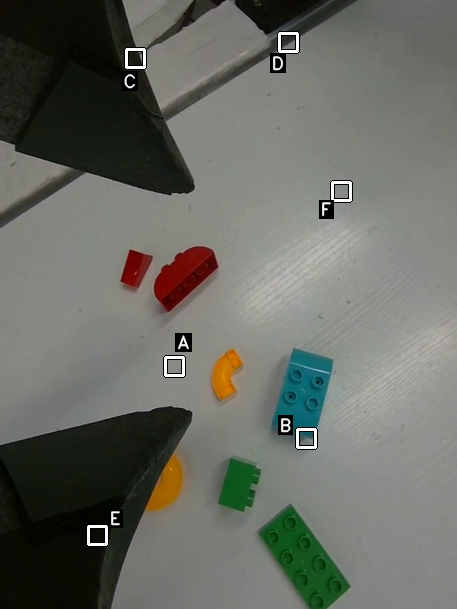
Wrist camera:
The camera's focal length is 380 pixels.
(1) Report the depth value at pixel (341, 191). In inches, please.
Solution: 14.2
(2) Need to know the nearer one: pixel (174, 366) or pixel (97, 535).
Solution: pixel (97, 535)
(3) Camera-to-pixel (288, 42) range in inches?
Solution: 17.1
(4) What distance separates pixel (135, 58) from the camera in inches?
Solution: 3.4
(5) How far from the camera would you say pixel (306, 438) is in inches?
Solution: 11.6
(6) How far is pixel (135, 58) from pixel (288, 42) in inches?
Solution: 17.3
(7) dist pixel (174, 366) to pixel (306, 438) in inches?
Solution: 4.9
